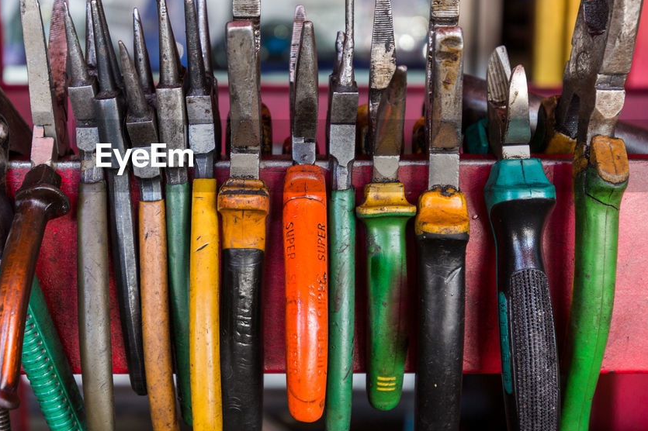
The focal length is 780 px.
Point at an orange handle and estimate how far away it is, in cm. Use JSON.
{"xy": [306, 290], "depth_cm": 28.6}
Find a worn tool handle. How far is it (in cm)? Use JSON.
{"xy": [592, 281], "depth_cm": 29.5}
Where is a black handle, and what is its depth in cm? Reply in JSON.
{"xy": [526, 337], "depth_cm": 28.8}
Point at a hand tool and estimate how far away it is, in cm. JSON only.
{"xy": [594, 158], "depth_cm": 28.9}
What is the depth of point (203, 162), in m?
0.308
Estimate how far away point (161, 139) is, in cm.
30.7
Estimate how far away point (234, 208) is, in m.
0.291
